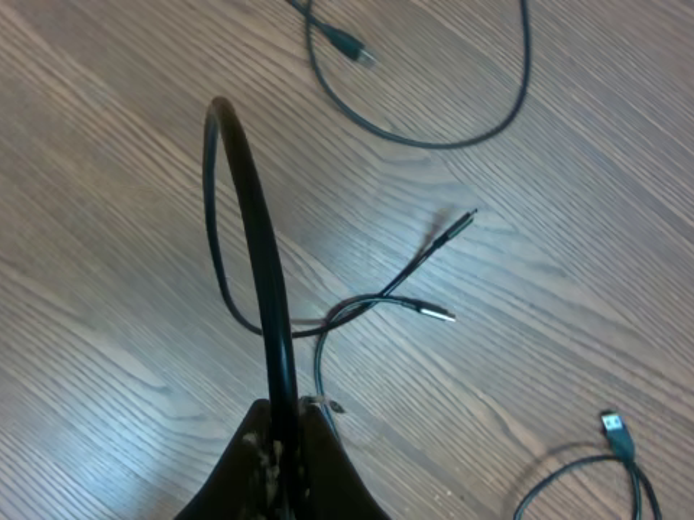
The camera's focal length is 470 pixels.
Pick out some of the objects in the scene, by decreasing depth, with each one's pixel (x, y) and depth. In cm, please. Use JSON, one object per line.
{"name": "black USB cable", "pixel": [622, 445], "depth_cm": 39.0}
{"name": "black cable", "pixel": [415, 305], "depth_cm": 38.6}

